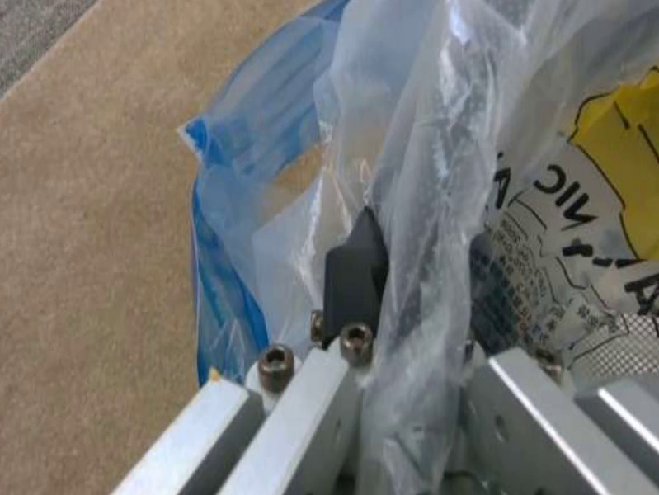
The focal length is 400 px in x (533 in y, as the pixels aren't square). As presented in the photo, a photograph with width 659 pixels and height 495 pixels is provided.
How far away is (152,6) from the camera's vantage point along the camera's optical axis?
0.553 metres

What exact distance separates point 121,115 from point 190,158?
0.314 feet

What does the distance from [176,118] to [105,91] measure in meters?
0.091

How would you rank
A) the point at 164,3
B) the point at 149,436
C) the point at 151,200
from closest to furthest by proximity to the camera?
the point at 149,436, the point at 151,200, the point at 164,3

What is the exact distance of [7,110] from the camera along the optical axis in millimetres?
484

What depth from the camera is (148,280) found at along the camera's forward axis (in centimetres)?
45.0

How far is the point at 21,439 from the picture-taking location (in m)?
0.394

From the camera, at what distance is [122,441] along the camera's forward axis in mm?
404

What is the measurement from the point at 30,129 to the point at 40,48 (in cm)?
9.6

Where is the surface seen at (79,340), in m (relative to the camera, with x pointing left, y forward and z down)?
(0.258, 0.424, 0.072)

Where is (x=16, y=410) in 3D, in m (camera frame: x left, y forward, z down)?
(0.303, 0.400, 0.119)

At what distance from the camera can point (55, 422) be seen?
401 mm

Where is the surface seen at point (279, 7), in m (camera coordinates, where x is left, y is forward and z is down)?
(0.072, 0.582, -0.261)

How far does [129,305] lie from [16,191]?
0.166 metres

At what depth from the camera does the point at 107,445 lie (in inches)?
15.78

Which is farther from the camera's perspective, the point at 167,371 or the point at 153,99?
the point at 153,99

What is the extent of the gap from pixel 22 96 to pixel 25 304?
199 mm

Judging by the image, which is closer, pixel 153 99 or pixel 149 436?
pixel 149 436

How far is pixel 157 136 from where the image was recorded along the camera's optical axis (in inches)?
19.66

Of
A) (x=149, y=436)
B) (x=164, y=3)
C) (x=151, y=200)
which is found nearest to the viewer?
(x=149, y=436)

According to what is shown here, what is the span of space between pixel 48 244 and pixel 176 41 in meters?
0.247

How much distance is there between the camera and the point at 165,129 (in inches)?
19.83

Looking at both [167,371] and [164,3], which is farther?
[164,3]
